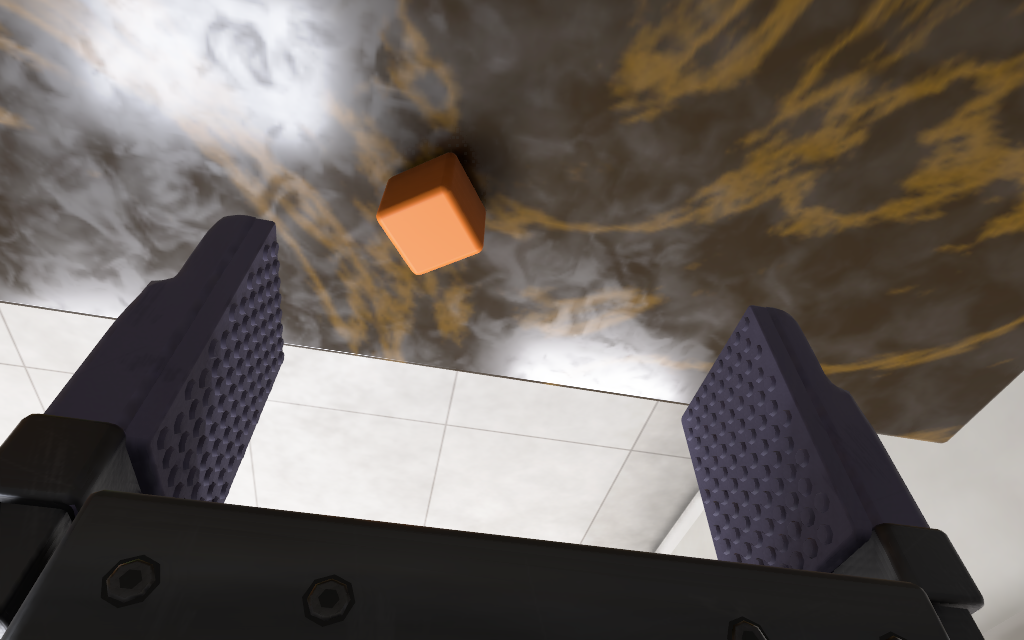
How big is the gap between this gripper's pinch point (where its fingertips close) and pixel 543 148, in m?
0.270

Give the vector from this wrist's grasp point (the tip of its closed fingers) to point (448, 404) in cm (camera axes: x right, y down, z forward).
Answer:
(-18.8, 24.9, 167.1)

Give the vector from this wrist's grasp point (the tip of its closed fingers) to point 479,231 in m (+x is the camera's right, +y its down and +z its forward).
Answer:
(-0.019, -0.057, 0.239)

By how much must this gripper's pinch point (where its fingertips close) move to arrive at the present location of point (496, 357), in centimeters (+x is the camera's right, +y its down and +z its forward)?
(-1.1, 2.8, 36.3)

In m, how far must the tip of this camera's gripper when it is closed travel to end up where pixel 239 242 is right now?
0.056

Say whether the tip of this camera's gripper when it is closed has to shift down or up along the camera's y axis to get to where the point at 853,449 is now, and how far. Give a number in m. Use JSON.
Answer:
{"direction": "down", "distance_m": 0.018}

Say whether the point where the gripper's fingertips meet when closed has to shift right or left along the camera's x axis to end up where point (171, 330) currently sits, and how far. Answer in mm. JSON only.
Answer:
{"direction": "left", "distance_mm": 47}

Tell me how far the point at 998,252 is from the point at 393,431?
1.672 meters

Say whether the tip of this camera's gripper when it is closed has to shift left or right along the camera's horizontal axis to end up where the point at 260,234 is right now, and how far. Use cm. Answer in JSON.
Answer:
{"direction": "left", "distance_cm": 4.4}

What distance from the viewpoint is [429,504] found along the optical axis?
2.148 meters

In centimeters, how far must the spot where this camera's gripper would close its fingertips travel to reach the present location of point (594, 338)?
35.6

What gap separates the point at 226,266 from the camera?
100mm

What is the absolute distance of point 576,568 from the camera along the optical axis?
0.065 metres

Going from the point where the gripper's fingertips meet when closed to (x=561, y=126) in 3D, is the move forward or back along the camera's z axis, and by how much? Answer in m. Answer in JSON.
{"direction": "forward", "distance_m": 0.236}

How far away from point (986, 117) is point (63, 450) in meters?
0.467

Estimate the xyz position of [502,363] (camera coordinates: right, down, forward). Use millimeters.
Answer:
(-8, 36, 499)

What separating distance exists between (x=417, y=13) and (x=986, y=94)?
332 millimetres

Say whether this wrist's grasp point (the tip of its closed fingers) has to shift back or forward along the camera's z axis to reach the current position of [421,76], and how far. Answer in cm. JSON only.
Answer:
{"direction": "forward", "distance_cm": 21.7}

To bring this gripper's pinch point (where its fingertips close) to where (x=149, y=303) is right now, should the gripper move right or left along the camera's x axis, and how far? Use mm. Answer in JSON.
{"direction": "left", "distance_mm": 53}

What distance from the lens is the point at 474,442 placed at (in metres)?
1.919
